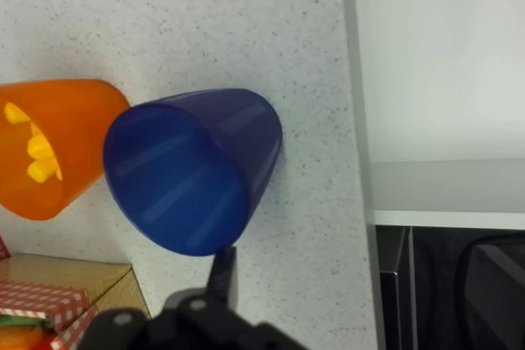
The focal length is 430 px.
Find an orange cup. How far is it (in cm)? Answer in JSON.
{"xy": [73, 108], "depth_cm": 23.5}
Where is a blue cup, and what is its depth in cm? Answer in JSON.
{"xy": [192, 143], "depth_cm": 25.4}
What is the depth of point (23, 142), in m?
0.270
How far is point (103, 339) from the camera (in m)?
0.100
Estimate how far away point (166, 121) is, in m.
0.224
